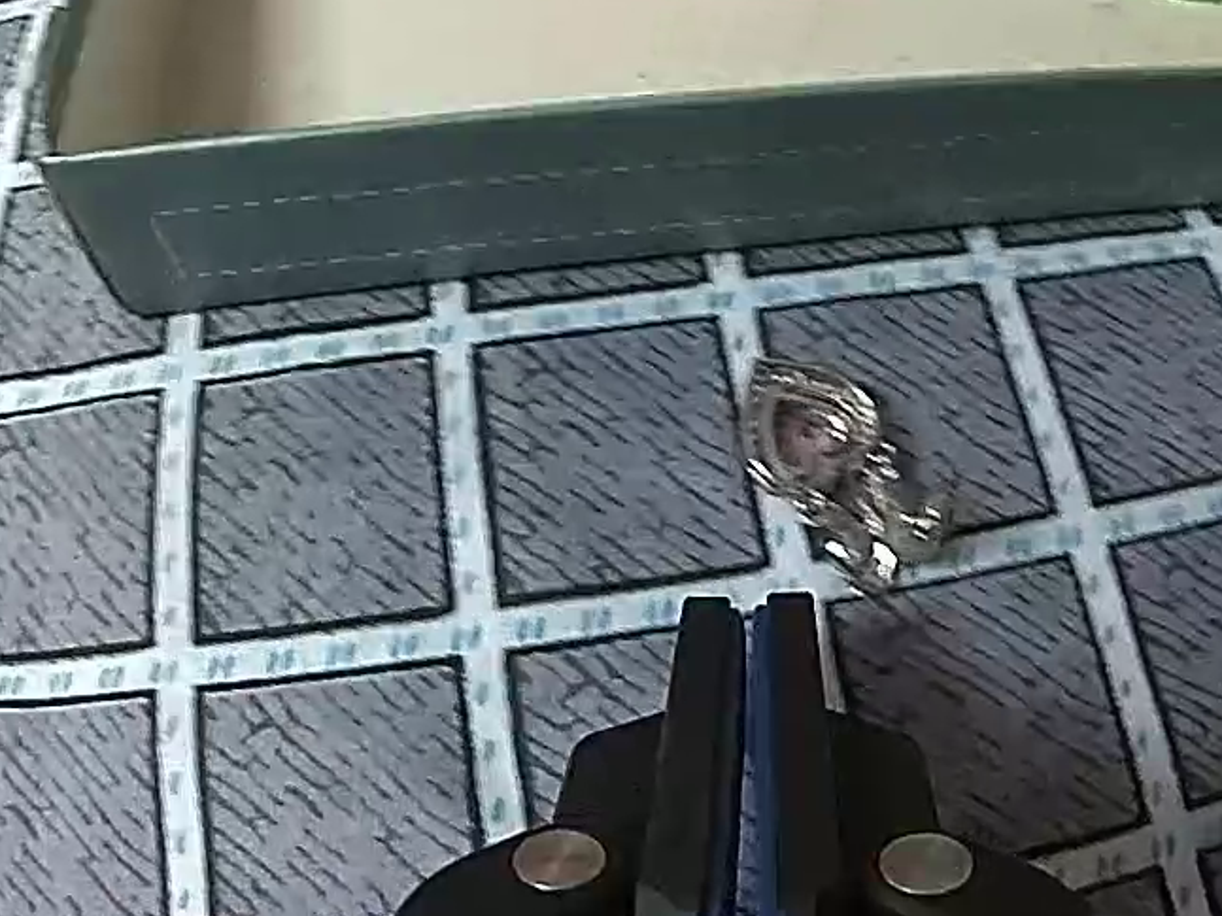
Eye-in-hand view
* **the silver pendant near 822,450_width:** 1.7 cm
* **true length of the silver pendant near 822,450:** 3.3 cm
